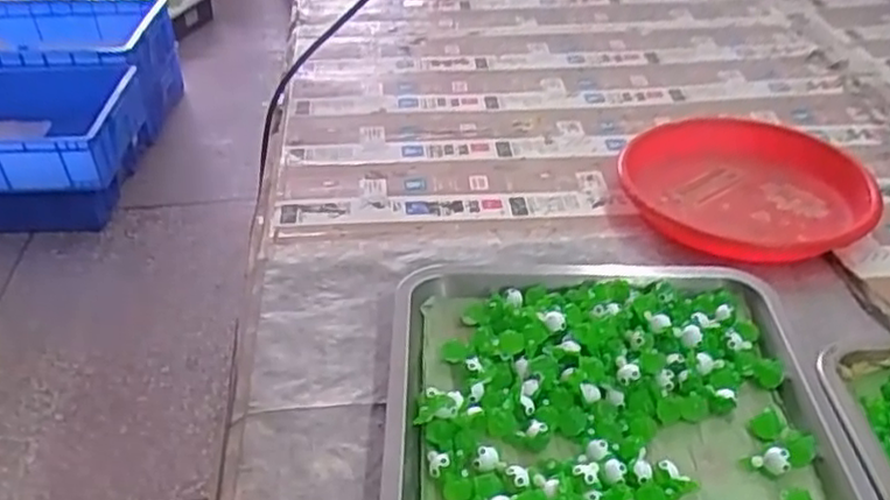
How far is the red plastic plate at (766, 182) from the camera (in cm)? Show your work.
Endpoints: (617, 165), (882, 214)
Real size: about 22.6 cm
Size in pixels = sqrt((882 - 617)^2 + (214 - 165)^2) = 269 px
Focal length: about 780 px
Depth = focal length * real size / size in pixels = 780 * 22.6 / 269 = 65.5 cm
